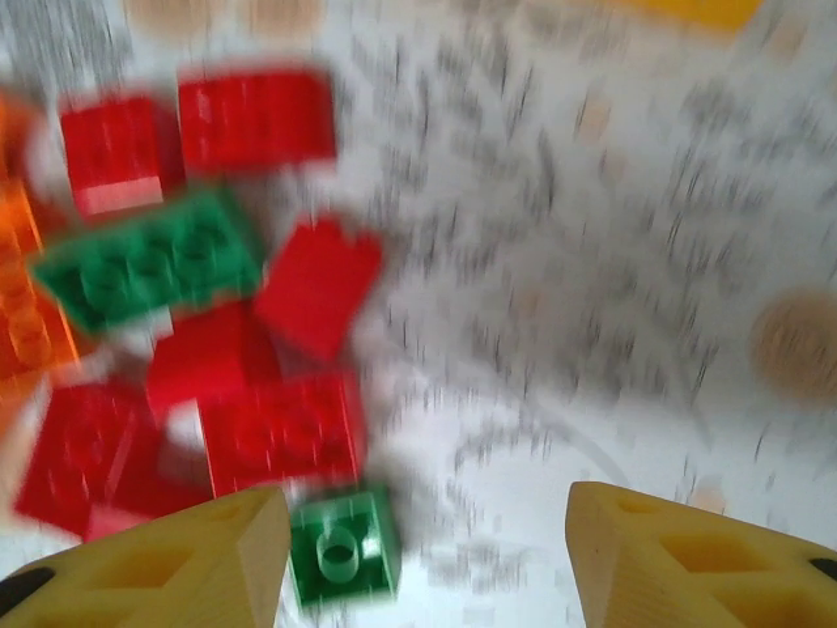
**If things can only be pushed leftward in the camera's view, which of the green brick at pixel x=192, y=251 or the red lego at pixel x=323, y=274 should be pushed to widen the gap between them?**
the green brick

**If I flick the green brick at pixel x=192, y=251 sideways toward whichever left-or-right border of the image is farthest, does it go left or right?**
right

